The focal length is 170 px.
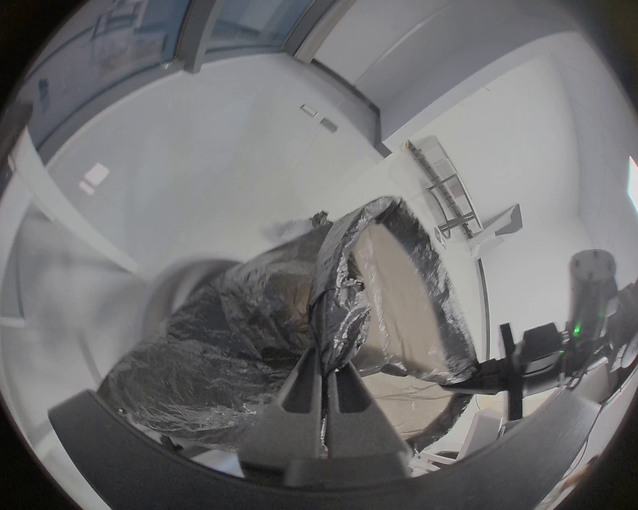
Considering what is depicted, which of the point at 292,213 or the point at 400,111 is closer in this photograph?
the point at 292,213

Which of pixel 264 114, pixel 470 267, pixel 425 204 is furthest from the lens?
pixel 470 267

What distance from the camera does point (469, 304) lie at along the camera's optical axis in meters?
1.77

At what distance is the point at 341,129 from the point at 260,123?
2.188ft

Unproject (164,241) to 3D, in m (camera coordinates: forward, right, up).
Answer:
(0.353, -0.400, 0.037)

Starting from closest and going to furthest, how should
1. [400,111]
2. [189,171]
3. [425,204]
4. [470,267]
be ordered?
[189,171], [400,111], [425,204], [470,267]

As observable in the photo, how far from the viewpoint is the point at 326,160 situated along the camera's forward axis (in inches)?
32.66

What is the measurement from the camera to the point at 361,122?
54.48 inches

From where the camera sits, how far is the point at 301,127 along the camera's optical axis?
0.81m

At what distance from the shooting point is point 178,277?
0.35 meters

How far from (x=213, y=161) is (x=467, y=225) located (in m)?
3.83

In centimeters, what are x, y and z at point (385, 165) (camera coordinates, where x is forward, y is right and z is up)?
(128.8, 56.2, 75.9)

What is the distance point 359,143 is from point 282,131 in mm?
692

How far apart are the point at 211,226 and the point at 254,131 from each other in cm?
49.7

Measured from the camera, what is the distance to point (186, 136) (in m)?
0.45

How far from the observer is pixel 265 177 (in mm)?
586

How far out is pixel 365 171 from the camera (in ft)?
3.38

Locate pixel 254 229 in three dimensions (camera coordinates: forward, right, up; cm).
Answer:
(51.0, -19.7, 8.1)

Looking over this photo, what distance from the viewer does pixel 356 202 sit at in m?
0.85

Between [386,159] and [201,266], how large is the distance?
159.3 centimetres

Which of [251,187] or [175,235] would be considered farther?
[251,187]

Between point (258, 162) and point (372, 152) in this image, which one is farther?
point (372, 152)

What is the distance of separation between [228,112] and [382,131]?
137.1 centimetres
